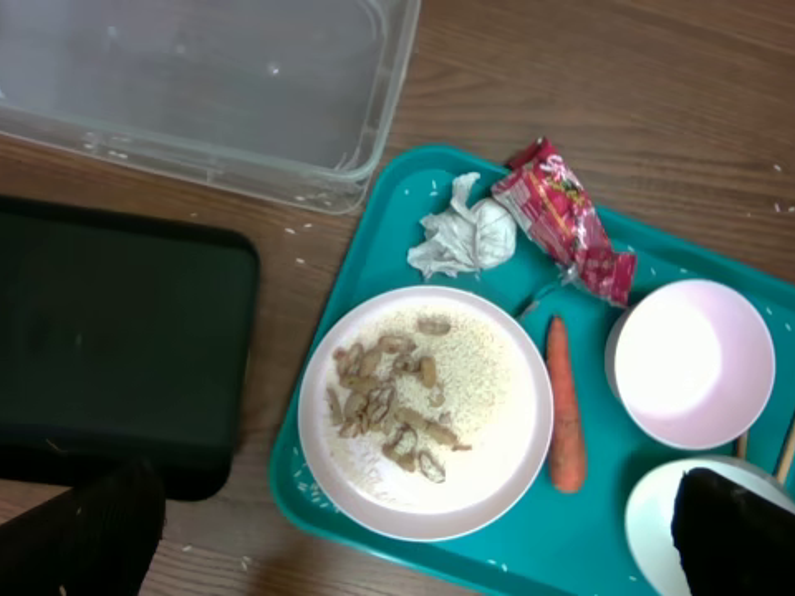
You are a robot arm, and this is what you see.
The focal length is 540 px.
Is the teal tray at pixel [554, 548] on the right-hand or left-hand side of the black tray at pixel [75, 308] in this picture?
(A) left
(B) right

B

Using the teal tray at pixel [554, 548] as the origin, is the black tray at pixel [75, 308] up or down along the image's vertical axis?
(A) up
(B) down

A

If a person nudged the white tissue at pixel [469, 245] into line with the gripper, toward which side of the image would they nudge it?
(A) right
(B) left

B

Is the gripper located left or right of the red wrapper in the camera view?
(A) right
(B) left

B

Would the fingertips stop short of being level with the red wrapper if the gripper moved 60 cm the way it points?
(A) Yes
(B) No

B

